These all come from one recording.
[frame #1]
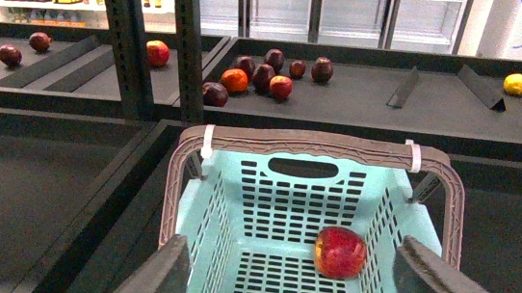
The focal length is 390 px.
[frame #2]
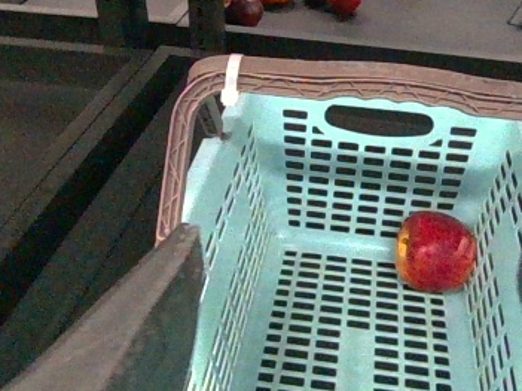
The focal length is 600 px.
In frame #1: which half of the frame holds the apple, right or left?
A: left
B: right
B: right
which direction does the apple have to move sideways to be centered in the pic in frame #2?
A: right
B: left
B: left
